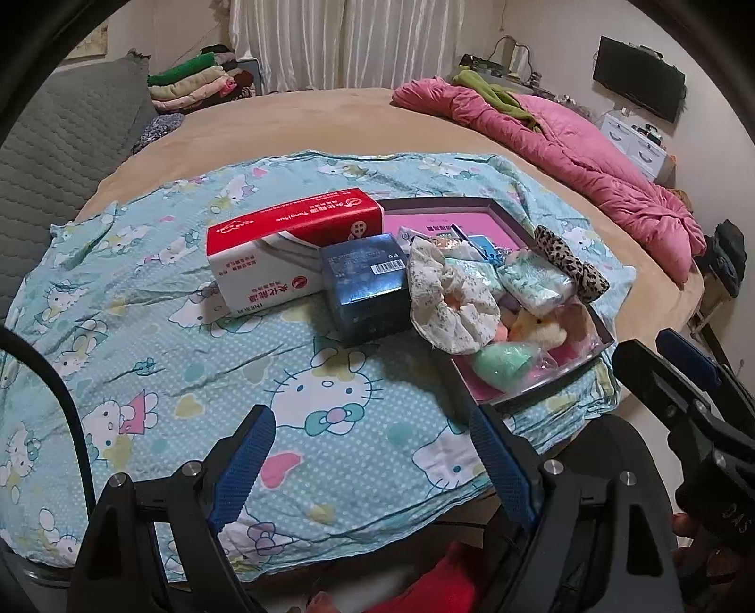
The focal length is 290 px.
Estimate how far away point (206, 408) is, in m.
0.223
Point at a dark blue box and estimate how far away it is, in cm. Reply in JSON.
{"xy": [363, 271], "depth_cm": 24.6}
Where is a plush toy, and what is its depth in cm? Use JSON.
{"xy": [543, 333], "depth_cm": 25.1}
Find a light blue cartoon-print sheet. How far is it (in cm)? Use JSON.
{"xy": [158, 371], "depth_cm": 23.2}
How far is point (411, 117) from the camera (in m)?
0.849
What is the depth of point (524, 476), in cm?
6.8
